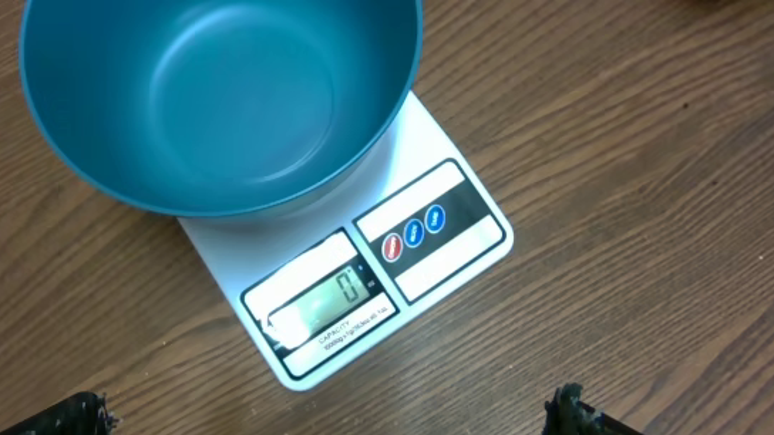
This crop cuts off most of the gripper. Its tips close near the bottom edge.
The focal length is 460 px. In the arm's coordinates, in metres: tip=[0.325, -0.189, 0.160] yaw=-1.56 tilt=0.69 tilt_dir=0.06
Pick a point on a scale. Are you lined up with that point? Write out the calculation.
Scale: at (333, 270)
Going straight down, the gripper lands at: (343, 388)
Error right in the picture ≈ -0.005 m
Error up in the picture ≈ 0.062 m
Picture right, in the arm's axes = (cos(yaw), sin(yaw)) = (cos(-1.56), sin(-1.56)) = (0.011, -1.000)
Picture up, in the arm's axes = (-sin(yaw), cos(yaw)) = (1.000, 0.011)
Move = error right × picture right + error up × picture up = -0.005 × (0.011, -1.000) + 0.062 × (1.000, 0.011) = (0.062, 0.006) m
New position = tip + move = (0.325, -0.189) + (0.062, 0.006) = (0.387, -0.183) m
Length of the move = √(0.062² + 0.006²) = 0.062 m
Lined up (within 0.02 m)? 0.062 ≥ 0.02, so no
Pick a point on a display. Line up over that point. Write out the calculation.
Display: at (300, 319)
Going straight down, the gripper lands at: (343, 388)
Error right in the picture ≈ -0.023 m
Error up in the picture ≈ 0.036 m
Picture right, in the arm's axes = (cos(yaw), sin(yaw)) = (cos(-1.56), sin(-1.56)) = (0.011, -1.000)
Picture up, in the arm's axes = (-sin(yaw), cos(yaw)) = (1.000, 0.011)
Move = error right × picture right + error up × picture up = -0.023 × (0.011, -1.000) + 0.036 × (1.000, 0.011) = (0.036, 0.023) m
New position = tip + move = (0.325, -0.189) + (0.036, 0.023) = (0.361, -0.166) m
Length of the move = √(0.036² + 0.023²) = 0.043 m
Lined up before the move (within 0.02 m)? 0.043 ≥ 0.02, so no
